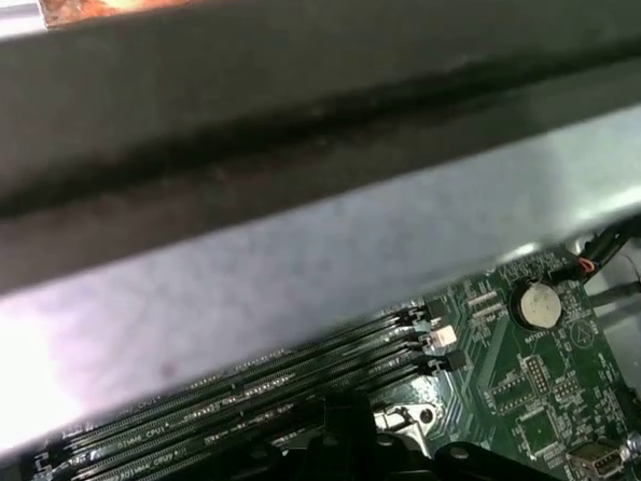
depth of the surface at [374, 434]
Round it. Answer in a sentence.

The range from the camera to the surface at [374, 434] is 5 inches.

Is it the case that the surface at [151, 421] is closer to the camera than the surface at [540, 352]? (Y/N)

Y

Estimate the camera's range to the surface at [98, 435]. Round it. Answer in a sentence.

The z-distance from the camera to the surface at [98, 435] is 6 inches.

